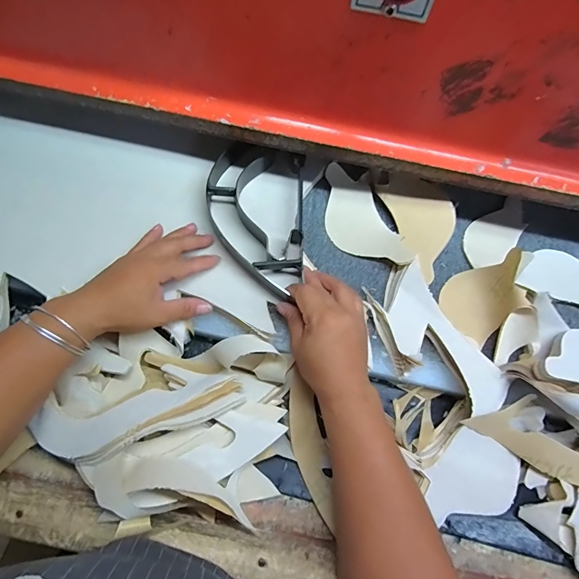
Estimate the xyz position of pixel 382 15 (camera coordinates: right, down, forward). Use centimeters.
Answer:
(7.3, -21.6, 28.9)

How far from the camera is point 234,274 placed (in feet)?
1.41

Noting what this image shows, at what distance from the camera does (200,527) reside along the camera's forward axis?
0.35 meters

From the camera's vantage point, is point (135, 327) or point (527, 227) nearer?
point (135, 327)

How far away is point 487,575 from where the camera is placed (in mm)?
365

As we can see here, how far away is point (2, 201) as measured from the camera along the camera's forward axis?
482 mm

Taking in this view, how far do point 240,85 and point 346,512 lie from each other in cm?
42.7

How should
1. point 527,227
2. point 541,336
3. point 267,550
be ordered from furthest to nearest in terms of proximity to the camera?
point 527,227
point 541,336
point 267,550

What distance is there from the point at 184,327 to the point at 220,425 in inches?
4.39

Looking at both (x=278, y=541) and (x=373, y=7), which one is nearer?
(x=373, y=7)

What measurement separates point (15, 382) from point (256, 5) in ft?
1.24

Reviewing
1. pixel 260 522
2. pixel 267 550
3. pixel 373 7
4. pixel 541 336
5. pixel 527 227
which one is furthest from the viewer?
pixel 527 227

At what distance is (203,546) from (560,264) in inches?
20.09

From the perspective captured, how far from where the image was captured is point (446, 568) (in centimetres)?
28.5

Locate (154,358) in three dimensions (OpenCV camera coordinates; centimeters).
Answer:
(-15.3, 7.8, 40.8)

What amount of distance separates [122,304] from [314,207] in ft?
0.86

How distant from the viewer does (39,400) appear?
324 mm

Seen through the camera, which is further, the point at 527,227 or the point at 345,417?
the point at 527,227

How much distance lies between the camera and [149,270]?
0.37 meters

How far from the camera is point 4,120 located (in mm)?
478

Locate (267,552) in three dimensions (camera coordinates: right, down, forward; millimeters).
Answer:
(-21, 244, 335)

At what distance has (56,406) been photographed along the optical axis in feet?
1.18

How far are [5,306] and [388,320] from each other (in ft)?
1.43
